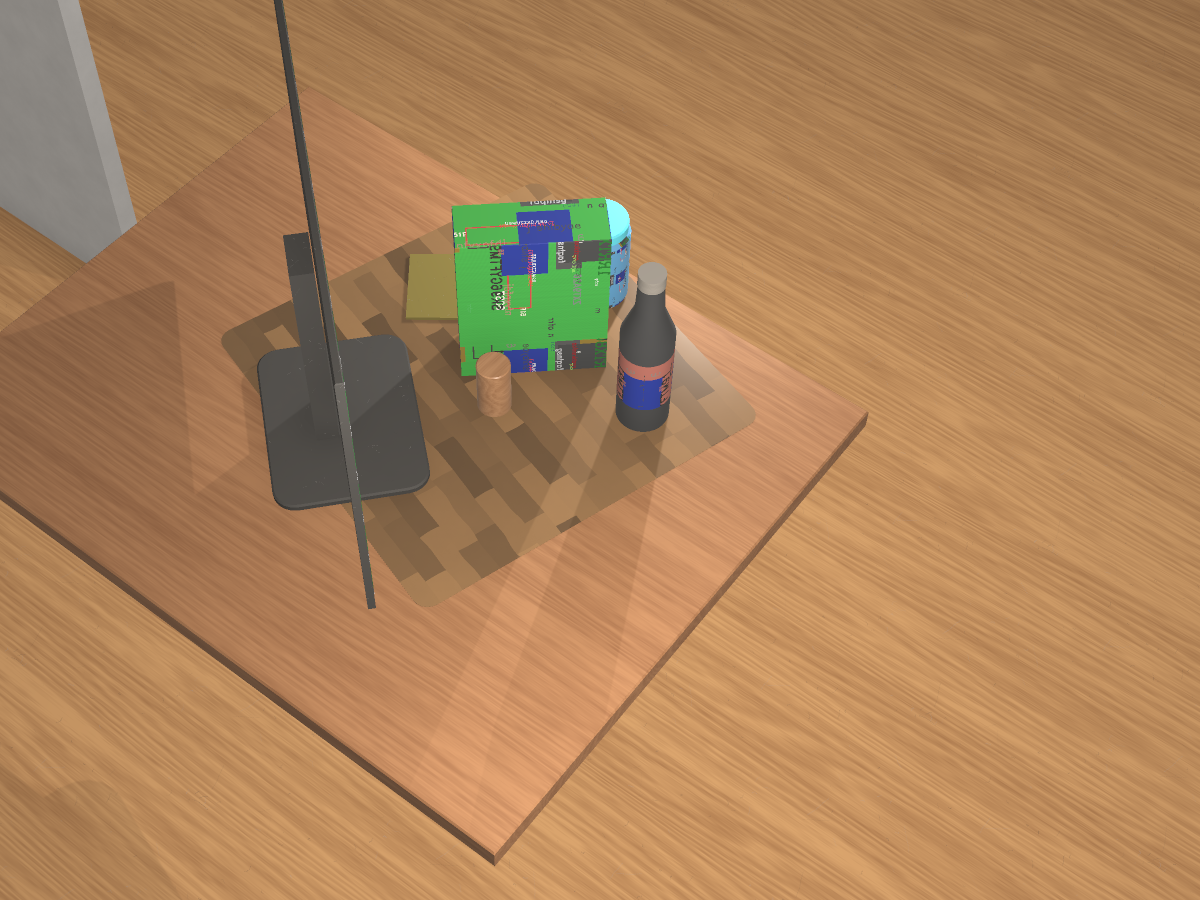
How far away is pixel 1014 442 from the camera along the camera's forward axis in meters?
2.979

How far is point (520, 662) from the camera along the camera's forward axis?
1.827 meters

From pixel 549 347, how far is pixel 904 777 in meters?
0.980

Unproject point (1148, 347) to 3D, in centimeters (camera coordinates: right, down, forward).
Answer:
(94.5, -17.7, 310.6)

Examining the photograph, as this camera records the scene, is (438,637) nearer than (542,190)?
Yes

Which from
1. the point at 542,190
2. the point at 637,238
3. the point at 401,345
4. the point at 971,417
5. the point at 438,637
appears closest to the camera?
the point at 438,637

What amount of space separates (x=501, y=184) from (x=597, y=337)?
1.346m

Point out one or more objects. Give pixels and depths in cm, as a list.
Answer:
- monitor (367,381): 202.0 cm
- bottle (646,354): 189.1 cm

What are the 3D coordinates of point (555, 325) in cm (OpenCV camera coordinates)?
(-4.9, -13.7, 198.4)

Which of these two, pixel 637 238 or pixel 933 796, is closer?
pixel 933 796

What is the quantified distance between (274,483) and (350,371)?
0.169m

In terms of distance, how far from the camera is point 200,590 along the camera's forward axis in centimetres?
186.6

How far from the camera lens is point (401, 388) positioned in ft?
6.612

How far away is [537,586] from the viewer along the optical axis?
1880mm

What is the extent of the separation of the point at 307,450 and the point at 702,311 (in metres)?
1.289

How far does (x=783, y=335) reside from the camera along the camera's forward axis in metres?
3.100

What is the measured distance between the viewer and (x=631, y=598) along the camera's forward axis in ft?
6.150

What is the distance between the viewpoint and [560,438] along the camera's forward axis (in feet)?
6.538
